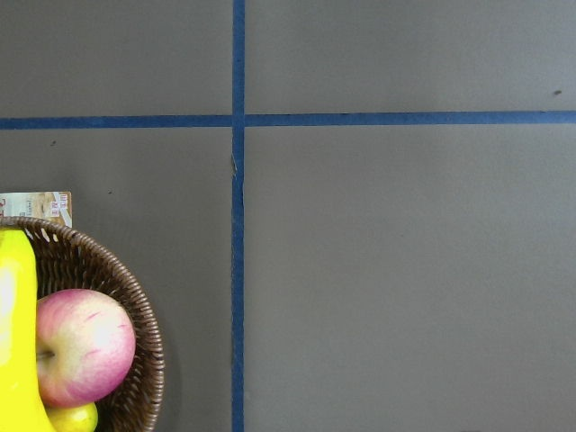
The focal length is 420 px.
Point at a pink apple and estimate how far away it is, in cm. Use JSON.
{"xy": [80, 346], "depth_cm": 27.2}
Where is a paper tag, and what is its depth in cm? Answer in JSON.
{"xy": [37, 206], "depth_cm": 35.0}
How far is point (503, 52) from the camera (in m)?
0.337
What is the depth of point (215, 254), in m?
0.351
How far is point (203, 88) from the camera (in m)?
0.349
